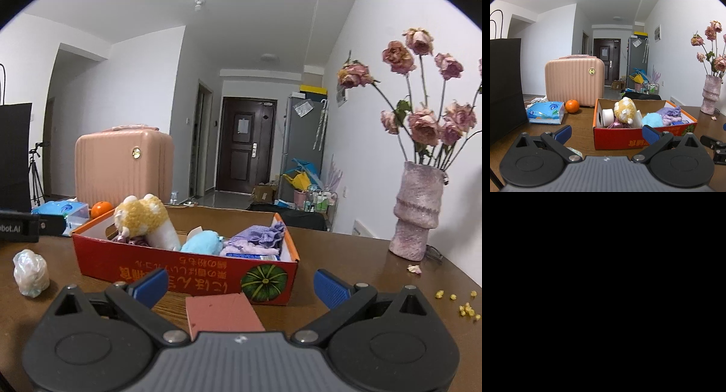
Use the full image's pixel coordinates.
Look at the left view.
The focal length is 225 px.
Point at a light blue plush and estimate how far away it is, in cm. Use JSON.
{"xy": [200, 243], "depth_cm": 33.5}
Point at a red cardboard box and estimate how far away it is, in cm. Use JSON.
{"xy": [180, 268], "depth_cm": 26.8}
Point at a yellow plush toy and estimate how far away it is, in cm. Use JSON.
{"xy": [140, 215], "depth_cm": 30.2}
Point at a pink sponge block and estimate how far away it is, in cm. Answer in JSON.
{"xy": [222, 313], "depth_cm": 21.8}
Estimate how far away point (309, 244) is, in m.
0.52
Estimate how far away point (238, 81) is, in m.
4.20
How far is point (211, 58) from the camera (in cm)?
330.7
